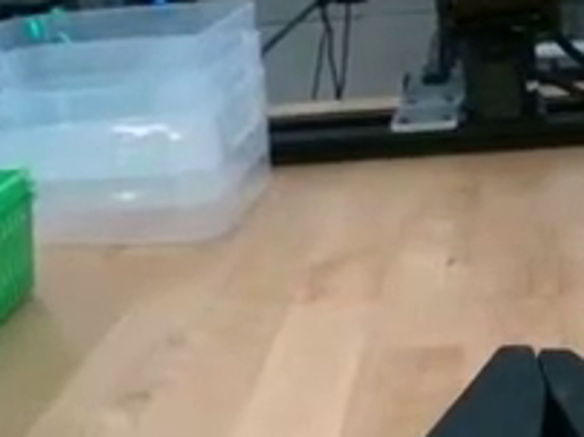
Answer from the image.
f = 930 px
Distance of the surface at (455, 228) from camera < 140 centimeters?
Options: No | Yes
Yes
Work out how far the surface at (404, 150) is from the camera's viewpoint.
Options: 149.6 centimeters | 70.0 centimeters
70.0 centimeters
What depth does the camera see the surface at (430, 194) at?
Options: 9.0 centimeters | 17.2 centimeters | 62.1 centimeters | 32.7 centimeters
62.1 centimeters
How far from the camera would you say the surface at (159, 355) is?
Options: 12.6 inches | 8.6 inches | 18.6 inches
18.6 inches
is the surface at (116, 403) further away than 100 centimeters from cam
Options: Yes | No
No
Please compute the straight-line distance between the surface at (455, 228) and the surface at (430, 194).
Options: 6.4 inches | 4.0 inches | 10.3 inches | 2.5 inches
2.5 inches
